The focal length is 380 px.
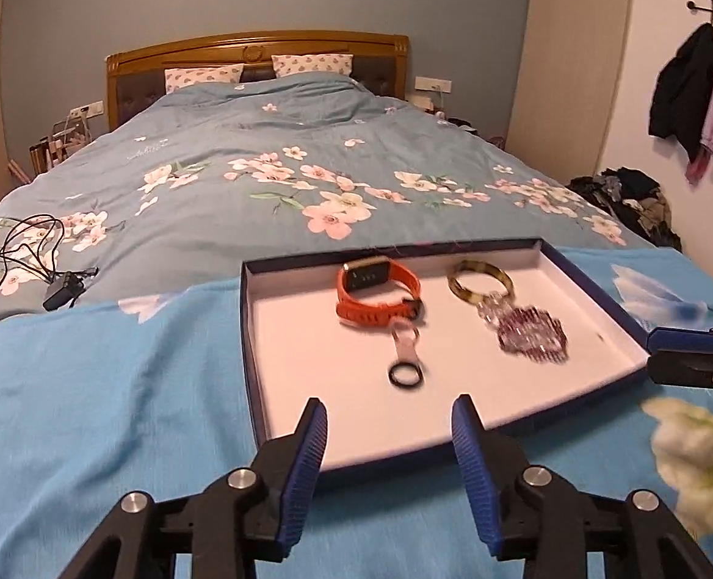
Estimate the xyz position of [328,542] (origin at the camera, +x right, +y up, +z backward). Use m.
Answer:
(-0.016, -0.120, -0.151)

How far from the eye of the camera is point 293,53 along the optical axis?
1806 mm

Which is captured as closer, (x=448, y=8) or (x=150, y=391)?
(x=150, y=391)

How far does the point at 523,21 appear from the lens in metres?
1.961

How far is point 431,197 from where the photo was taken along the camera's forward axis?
747mm

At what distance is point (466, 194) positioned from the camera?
800 mm

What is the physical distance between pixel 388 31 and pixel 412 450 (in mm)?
2430

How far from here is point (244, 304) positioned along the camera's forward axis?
0.835ft

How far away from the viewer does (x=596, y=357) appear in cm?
26.0

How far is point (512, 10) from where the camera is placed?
1.901 meters

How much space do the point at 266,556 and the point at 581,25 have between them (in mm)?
2572

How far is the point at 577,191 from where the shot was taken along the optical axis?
5.199 ft

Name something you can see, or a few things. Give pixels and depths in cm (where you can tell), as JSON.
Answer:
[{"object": "floral duvet", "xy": [261, 174], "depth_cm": 64.7}, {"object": "orange watch", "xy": [374, 290], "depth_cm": 31.9}, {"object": "black ring", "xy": [405, 374]}, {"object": "shallow blue-rimmed tray", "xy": [254, 357]}, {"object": "purple bead bracelet", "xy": [533, 336]}, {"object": "tortoiseshell bangle", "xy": [480, 282]}]

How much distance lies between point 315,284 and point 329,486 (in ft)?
0.590

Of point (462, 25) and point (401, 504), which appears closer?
point (401, 504)

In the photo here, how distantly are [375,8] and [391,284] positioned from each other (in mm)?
2264

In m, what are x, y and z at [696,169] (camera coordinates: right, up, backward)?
(1.459, 0.562, -1.073)

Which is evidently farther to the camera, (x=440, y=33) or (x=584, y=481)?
(x=440, y=33)
